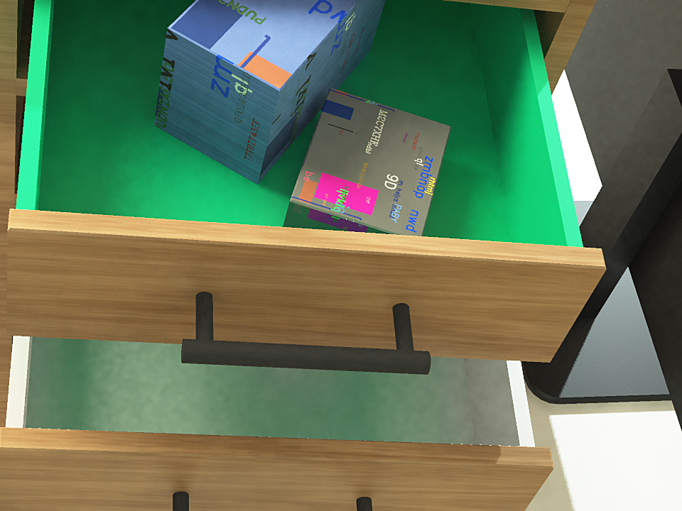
**Question:** Camera distance of the spot at column 440, row 243?
**Answer:** 0.626 m

**Question:** What's the 3D distance the spot at column 600, row 176 to the box at pixel column 368, row 169?
**Answer:** 0.571 m

**Question:** Depth estimate for the box at pixel column 368, row 169, please.
**Answer:** 0.718 m

**Question:** For this image, is the spot at column 624, row 320 less than 3 m away from the camera?
**Answer:** yep

**Question:** How much farther into the scene does the spot at column 643, row 282 lie than the spot at column 432, row 253?
**Answer:** 0.542 m

**Question:** What distance separates the spot at column 275, row 387 from the camera?
**Answer:** 0.779 m

**Question:** Find the distance between the spot at column 3, row 359 and the camera.
**Answer:** 0.974 m

